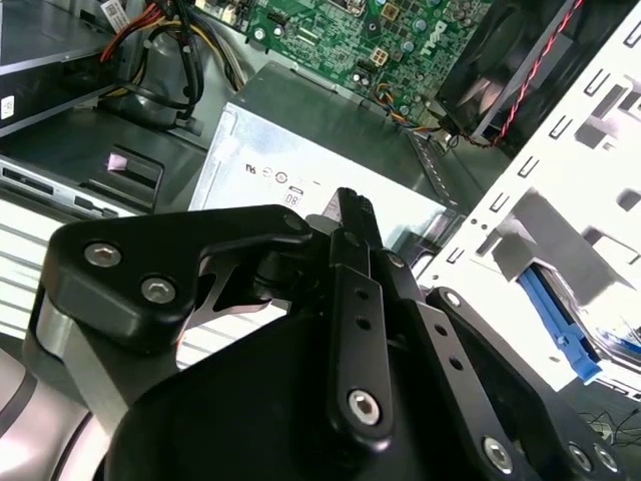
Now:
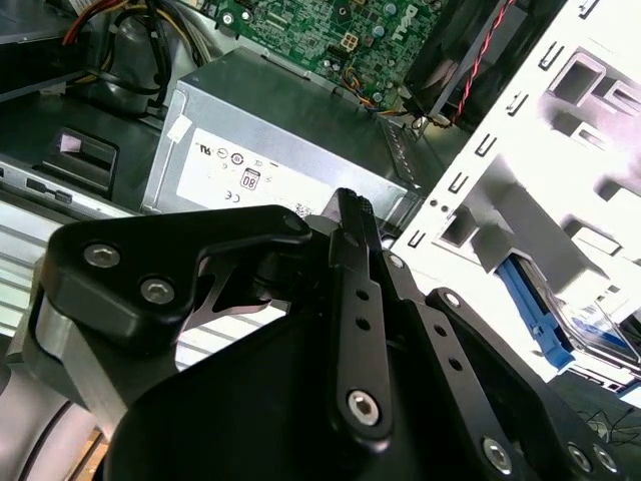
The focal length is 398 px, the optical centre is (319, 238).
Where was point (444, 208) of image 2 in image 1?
[483, 226]
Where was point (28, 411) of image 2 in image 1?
[56, 419]
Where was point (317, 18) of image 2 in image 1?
[348, 33]
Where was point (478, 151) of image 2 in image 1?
[520, 173]
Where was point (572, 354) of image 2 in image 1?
[598, 364]
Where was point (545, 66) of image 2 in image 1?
[590, 92]
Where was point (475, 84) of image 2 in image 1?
[519, 108]
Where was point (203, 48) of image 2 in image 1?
[235, 63]
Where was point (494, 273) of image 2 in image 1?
[515, 281]
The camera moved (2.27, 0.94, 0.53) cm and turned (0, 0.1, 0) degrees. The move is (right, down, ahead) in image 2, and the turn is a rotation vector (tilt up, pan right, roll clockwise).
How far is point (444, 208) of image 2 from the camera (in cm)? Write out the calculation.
Match in image 1: (483, 226)
Lens distortion: small
Without the rotation = (483, 226) rotated by (0, -0.1, 0) degrees = (482, 226)
Disparity in x = 482 - 444 = 38 px
Pixels from centre = 482 - 319 = 163 px
Depth = (focal length * move right - pixels from centre * move ahead) / disparity = (398 * 2.27 - 163 * 0.53) / 38 = (903.46 - 86.39) / 38 = 817.07 / 38 = 21.5 cm
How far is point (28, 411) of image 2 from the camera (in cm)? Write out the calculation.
Match in image 1: (56, 419)
Lens distortion: small
Without the rotation = (56, 419) rotated by (0, -0.1, 0) degrees = (55, 419)
Disparity in x = 55 - 28 = 27 px
Pixels from centre = 55 - 319 = -264 px
Depth = (focal length * move right - pixels from centre * move ahead) / disparity = (398 * 2.27 - (-264) * 0.53) / 27 = (903.46 - (-139.92)) / 27 = 1043.38 / 27 = 38.6 cm
